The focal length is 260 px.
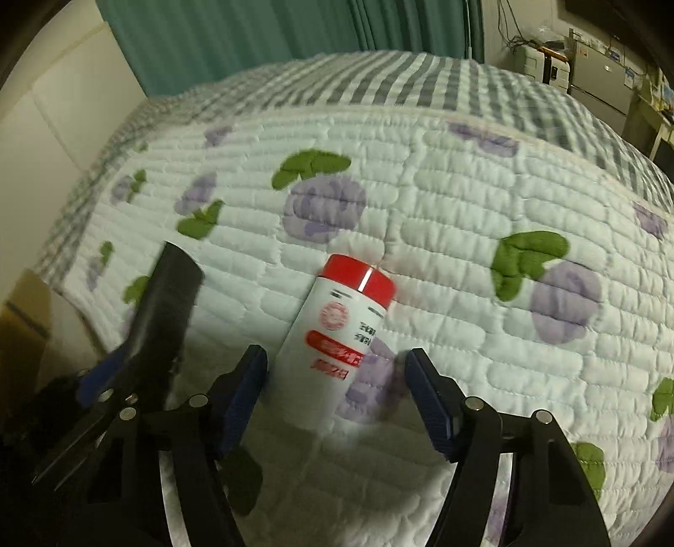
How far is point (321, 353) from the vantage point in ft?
0.338

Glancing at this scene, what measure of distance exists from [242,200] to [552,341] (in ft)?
0.657

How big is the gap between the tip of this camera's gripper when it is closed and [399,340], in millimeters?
32

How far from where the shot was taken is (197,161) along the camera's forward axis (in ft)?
0.644

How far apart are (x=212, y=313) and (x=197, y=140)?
190mm

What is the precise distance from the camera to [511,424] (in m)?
0.063

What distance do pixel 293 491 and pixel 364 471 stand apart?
37 mm

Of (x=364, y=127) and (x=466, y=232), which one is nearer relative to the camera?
(x=466, y=232)

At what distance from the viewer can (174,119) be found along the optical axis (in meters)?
0.260

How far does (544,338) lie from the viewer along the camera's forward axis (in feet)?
0.311

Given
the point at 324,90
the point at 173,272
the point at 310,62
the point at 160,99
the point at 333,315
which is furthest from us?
the point at 160,99

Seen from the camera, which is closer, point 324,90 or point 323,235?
point 323,235

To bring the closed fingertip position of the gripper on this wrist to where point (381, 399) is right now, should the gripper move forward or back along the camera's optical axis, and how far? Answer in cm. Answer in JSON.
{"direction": "back", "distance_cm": 1.9}

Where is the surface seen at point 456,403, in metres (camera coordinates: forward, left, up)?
(0.074, -0.040, -0.041)

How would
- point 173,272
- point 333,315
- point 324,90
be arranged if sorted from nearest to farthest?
point 333,315, point 173,272, point 324,90

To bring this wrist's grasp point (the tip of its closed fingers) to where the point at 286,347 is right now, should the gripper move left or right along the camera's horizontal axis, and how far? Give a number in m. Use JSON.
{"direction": "left", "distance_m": 0.023}

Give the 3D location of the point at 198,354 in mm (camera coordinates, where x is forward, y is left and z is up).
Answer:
(133, 81, -42)

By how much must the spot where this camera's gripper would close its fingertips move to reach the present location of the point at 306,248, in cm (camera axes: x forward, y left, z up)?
(0.9, 1.8, 5.5)

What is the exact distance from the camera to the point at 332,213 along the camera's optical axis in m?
0.136

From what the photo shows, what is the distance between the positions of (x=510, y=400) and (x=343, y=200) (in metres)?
0.132

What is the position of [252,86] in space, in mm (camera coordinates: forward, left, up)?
(265, 114, 265)

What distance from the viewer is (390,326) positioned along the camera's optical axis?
4.74 inches

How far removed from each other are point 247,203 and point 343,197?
66mm

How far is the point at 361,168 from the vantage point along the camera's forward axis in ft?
0.445

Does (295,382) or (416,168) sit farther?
(416,168)

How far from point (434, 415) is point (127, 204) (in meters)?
0.327

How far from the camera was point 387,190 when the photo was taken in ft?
0.421
